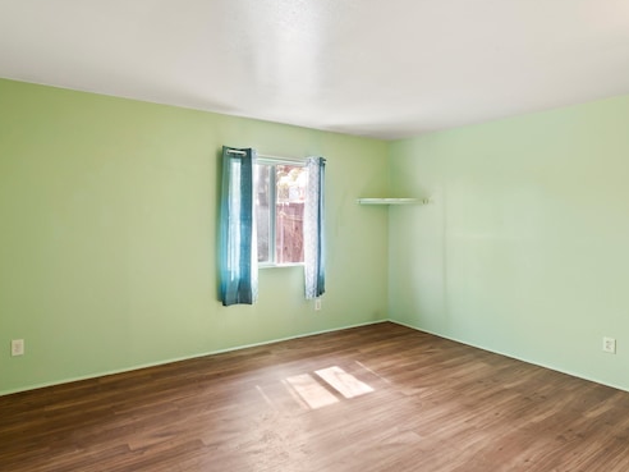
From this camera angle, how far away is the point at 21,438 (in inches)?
86.5

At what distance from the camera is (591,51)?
2492mm

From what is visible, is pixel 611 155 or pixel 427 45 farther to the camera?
pixel 611 155

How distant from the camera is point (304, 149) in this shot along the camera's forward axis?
4369 mm

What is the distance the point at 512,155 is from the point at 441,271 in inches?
56.9

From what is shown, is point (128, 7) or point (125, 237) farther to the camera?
point (125, 237)

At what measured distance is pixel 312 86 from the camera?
3.00m

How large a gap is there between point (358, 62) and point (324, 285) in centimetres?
256

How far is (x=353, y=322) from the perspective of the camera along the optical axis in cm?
493

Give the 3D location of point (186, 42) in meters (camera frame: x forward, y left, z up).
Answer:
(2.21, 0.75, 1.13)

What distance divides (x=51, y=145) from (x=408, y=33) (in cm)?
268

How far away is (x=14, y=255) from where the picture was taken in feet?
8.96

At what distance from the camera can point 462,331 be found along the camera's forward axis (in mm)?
4485

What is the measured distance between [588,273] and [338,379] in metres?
2.31

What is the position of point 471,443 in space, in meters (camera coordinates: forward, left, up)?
(2.44, -0.93, -1.24)

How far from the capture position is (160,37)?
2137 millimetres

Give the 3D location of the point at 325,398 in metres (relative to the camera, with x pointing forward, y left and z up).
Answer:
(2.96, -0.07, -1.22)

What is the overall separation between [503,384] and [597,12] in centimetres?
267

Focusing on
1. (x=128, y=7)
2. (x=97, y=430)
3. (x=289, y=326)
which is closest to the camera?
(x=128, y=7)

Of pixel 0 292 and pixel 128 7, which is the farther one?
pixel 0 292

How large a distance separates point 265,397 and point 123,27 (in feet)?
8.53

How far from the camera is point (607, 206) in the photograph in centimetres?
342

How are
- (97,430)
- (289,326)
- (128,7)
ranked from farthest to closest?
1. (289,326)
2. (97,430)
3. (128,7)
